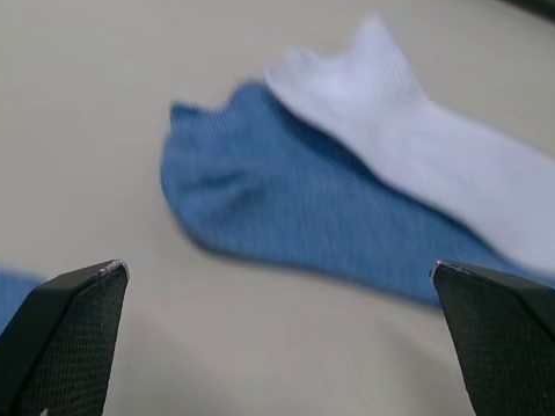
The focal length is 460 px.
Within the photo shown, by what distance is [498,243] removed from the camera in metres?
0.175

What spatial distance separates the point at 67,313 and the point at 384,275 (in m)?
0.110

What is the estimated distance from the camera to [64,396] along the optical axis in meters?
0.064

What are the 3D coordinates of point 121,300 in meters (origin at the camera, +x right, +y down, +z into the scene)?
(-0.034, 0.020, 0.094)

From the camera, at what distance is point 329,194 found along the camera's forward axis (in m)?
0.176

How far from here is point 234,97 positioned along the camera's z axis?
21.1 cm

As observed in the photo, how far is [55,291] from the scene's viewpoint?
7.1 centimetres

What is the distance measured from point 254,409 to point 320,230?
70 millimetres

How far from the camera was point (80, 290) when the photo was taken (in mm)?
74

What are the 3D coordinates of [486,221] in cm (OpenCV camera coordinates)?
(8.1, 0.6, 18.2)

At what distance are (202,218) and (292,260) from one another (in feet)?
0.111

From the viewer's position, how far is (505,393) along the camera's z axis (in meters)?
0.076

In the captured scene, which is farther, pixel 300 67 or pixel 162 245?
pixel 300 67

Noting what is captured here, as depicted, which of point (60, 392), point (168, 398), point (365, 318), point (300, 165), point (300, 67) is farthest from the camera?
point (300, 67)

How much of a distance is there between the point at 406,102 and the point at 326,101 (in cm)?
4.5

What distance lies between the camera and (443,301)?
102 millimetres

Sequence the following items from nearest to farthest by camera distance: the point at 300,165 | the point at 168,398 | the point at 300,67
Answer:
the point at 168,398, the point at 300,165, the point at 300,67

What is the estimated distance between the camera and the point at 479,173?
20.3 centimetres

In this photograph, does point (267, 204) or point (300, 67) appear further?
point (300, 67)

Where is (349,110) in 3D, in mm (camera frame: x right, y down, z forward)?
(32, -44, 212)

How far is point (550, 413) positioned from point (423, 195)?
0.127m

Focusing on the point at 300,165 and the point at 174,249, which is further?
the point at 300,165
